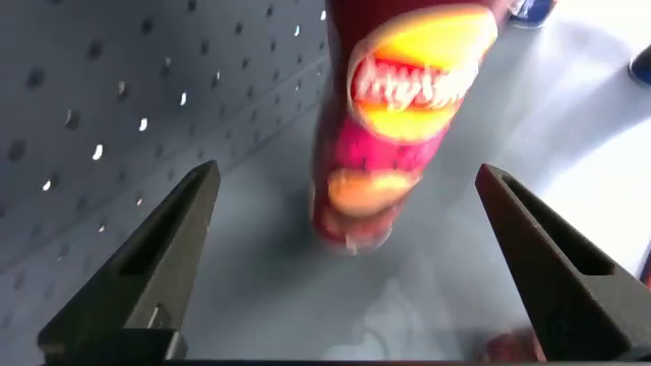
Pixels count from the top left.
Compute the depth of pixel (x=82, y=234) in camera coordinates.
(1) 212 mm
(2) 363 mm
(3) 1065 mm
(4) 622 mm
1

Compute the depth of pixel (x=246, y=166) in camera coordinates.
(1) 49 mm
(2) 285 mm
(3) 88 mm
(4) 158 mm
2

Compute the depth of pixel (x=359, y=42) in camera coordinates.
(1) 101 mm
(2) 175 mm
1

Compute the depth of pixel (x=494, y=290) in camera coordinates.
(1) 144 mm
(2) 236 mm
2

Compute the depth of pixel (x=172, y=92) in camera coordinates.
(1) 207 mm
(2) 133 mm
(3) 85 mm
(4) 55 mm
1

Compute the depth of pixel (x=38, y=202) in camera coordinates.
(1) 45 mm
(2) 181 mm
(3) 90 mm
2

